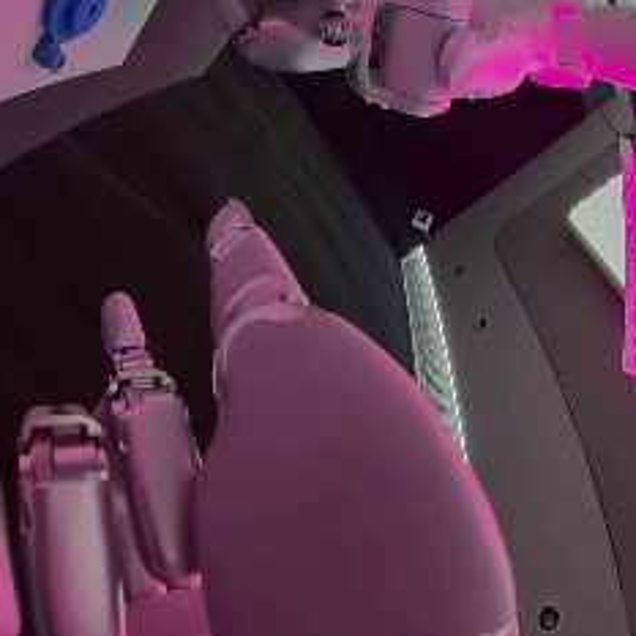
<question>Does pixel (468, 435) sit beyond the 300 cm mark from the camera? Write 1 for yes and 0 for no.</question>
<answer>0</answer>
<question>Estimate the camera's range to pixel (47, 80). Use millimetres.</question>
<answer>245</answer>
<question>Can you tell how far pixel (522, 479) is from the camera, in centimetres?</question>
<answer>150.8</answer>
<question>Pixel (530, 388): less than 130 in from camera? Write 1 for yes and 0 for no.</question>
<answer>1</answer>
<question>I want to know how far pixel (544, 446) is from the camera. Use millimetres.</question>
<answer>1528</answer>
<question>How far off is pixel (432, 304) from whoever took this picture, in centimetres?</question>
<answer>264.0</answer>
